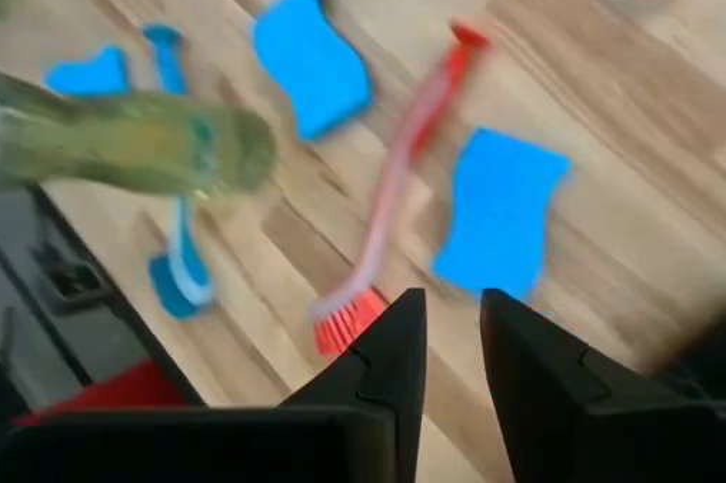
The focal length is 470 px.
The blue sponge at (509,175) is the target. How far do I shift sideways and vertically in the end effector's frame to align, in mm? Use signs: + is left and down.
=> -52, 22
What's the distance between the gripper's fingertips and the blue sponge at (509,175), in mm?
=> 215
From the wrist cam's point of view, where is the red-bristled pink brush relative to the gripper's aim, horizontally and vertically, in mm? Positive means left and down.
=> 62, 126
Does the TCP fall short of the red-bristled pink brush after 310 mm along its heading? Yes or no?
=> No.
